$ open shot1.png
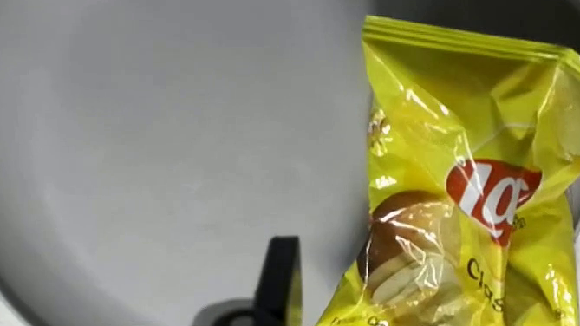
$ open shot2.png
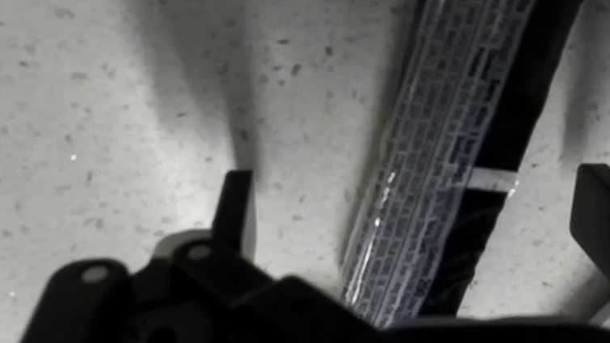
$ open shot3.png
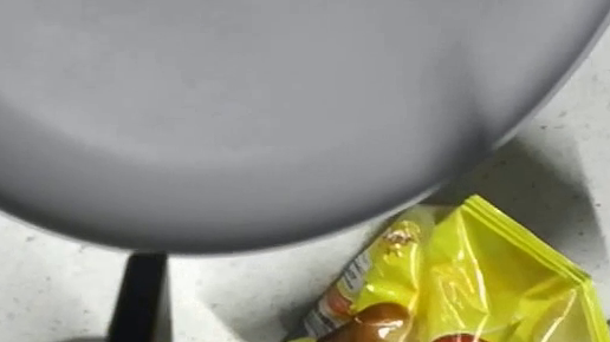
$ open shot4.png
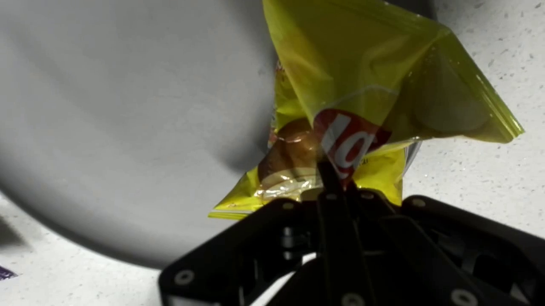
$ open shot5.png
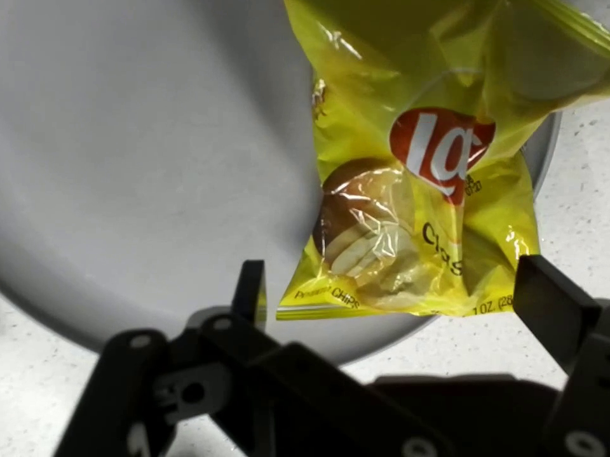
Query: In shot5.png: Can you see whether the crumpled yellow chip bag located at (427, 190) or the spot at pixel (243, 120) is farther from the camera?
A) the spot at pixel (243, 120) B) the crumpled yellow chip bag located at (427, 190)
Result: A) the spot at pixel (243, 120)
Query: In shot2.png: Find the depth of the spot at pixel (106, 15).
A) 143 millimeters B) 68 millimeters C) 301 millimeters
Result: A) 143 millimeters
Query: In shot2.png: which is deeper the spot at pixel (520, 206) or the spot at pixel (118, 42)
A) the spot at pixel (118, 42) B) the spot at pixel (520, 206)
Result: B) the spot at pixel (520, 206)
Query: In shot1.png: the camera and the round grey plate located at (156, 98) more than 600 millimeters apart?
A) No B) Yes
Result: A) No
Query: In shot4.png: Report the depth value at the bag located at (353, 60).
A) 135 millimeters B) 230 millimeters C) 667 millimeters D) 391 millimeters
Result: A) 135 millimeters
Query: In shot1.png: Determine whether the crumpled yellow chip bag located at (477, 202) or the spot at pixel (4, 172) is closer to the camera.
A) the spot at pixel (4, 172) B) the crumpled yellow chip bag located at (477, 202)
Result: B) the crumpled yellow chip bag located at (477, 202)
